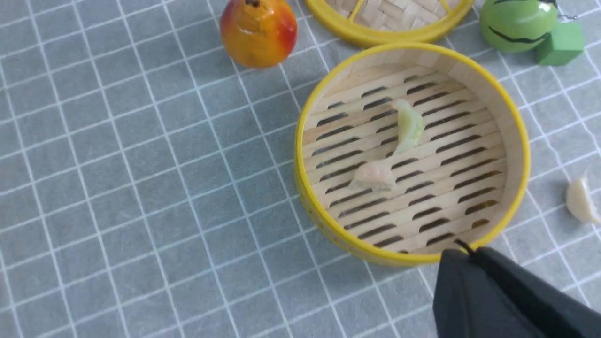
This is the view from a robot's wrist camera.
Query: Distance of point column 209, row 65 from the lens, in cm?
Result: About 47.1 cm
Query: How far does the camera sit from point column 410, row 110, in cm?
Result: About 42.1 cm
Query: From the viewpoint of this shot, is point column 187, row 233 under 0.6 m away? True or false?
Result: True
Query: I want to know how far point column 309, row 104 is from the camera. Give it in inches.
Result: About 15.7 in
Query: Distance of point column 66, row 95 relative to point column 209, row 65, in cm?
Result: About 15.6 cm
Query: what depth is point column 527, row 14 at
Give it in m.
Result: About 0.427 m
